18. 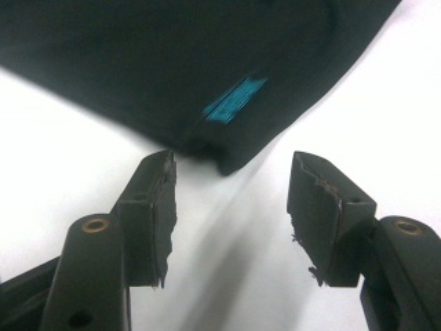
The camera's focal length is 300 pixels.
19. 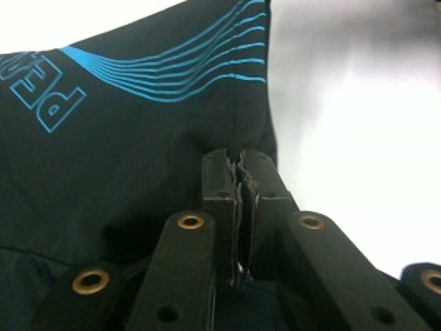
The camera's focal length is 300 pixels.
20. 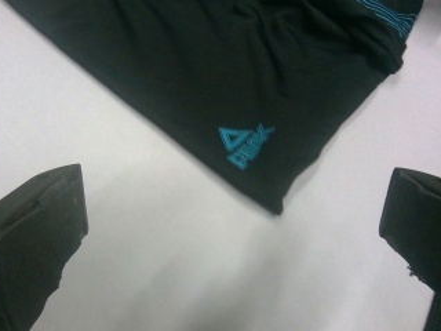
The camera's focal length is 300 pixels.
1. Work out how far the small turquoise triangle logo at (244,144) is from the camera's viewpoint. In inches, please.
7 inches
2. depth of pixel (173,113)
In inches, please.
7 inches
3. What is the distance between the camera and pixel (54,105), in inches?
7 inches
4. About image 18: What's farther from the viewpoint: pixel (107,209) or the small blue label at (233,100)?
The small blue label at (233,100)
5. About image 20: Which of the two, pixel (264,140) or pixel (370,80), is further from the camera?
Pixel (370,80)
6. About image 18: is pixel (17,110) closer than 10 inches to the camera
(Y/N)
Y
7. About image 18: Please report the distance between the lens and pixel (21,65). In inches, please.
6 inches
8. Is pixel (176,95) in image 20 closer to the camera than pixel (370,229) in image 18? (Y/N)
N
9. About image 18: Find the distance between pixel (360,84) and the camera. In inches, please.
7 inches
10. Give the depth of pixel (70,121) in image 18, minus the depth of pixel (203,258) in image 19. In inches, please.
3 inches
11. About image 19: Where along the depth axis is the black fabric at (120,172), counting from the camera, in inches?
8 inches
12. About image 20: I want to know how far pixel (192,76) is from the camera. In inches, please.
8 inches
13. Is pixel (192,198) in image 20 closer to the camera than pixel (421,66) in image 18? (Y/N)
Y
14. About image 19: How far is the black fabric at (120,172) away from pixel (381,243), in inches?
6 inches
